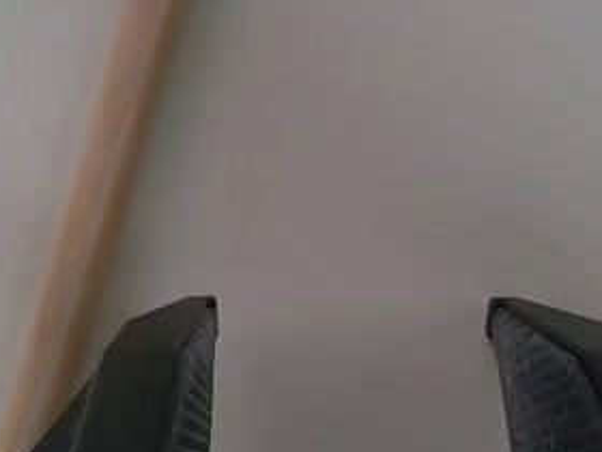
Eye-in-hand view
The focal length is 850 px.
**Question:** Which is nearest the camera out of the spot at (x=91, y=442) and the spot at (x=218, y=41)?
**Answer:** the spot at (x=91, y=442)

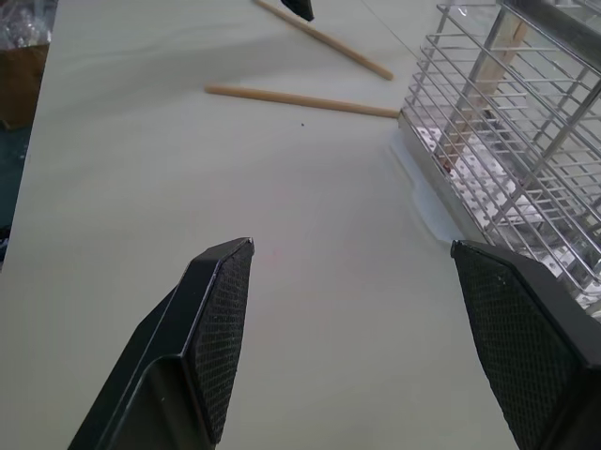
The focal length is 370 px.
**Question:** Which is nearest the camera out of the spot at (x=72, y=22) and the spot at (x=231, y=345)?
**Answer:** the spot at (x=231, y=345)

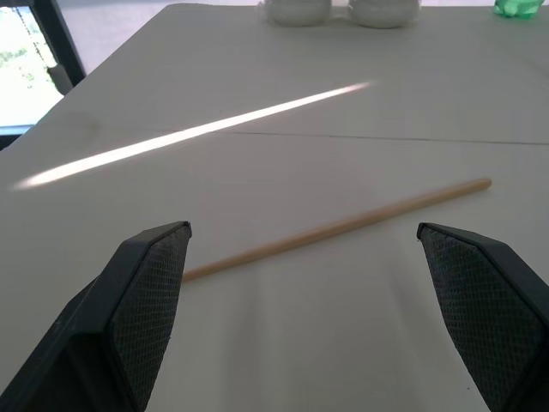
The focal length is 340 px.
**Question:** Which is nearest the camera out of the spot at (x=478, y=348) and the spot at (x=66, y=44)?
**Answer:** the spot at (x=478, y=348)

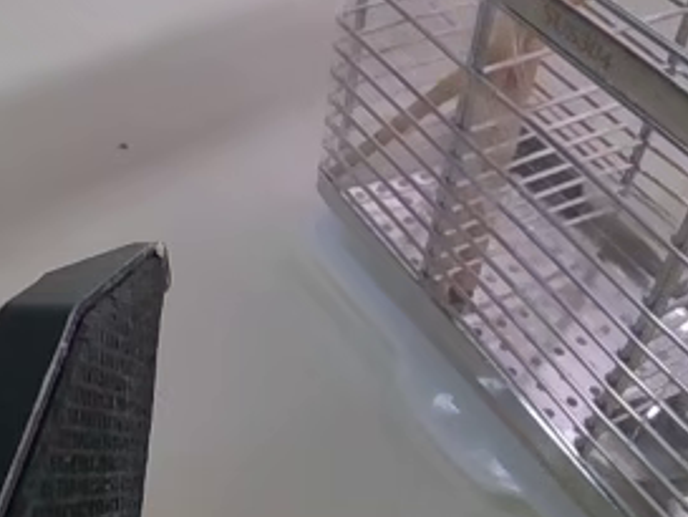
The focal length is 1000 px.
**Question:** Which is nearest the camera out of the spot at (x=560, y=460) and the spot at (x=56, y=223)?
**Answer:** the spot at (x=560, y=460)

